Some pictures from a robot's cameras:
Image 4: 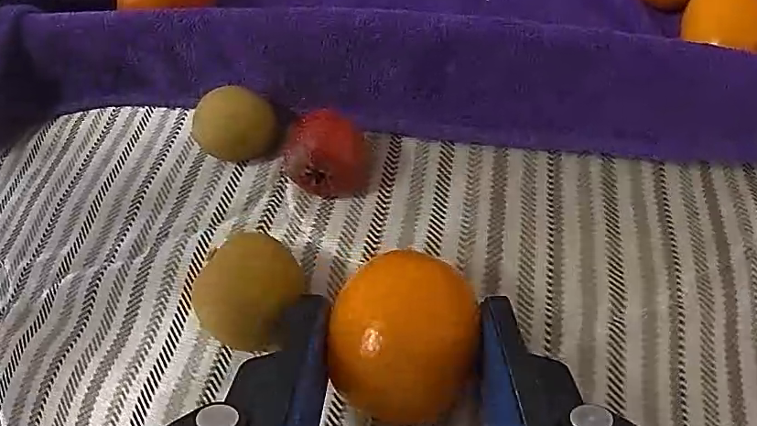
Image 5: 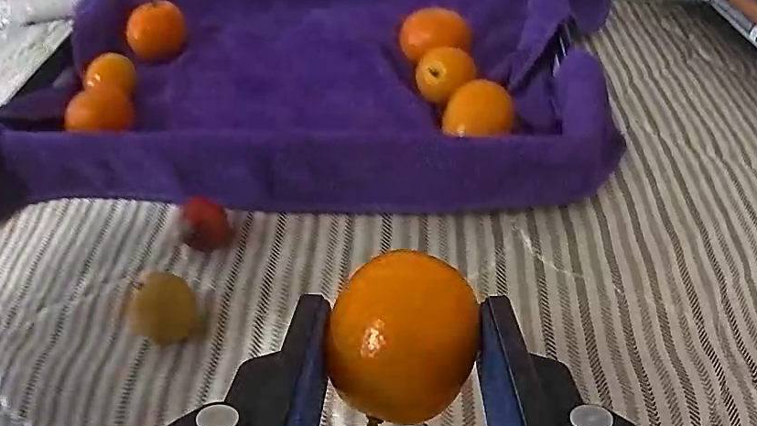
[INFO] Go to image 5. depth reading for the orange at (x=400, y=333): 10.1 centimetres
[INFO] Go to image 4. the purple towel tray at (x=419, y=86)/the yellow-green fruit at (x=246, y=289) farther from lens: the purple towel tray
